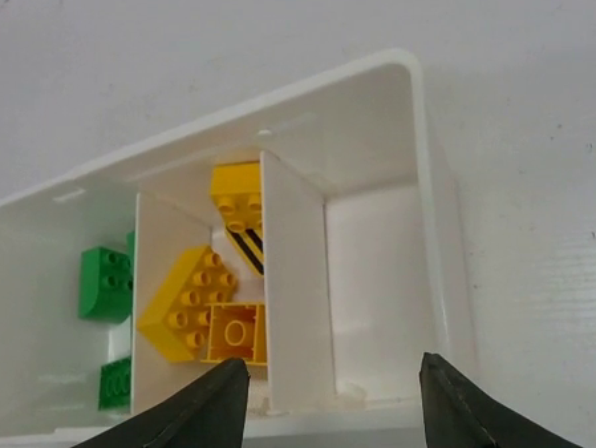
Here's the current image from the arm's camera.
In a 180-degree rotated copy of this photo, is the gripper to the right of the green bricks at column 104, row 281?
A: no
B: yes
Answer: A: no
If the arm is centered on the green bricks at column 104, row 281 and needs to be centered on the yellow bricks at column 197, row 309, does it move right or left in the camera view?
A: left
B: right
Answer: B: right
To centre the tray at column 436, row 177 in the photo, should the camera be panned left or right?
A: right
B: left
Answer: A: right
